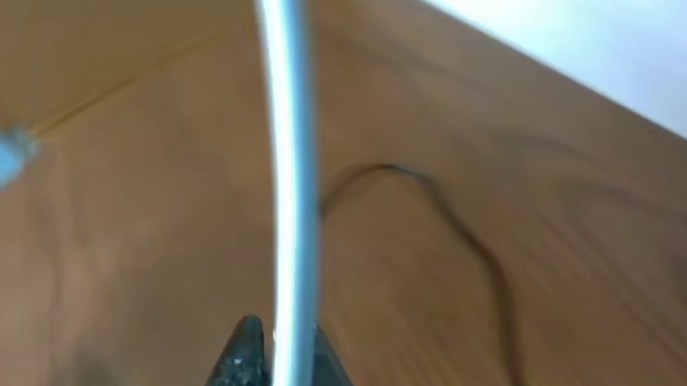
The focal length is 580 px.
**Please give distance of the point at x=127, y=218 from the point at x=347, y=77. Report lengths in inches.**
~12.9 in

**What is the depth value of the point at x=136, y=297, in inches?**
~23.3 in

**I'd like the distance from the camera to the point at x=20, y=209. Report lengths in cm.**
~76.8 cm

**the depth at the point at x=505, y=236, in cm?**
~52.0 cm

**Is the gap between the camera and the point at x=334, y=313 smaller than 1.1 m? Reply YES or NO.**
YES

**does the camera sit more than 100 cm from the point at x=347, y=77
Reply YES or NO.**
NO

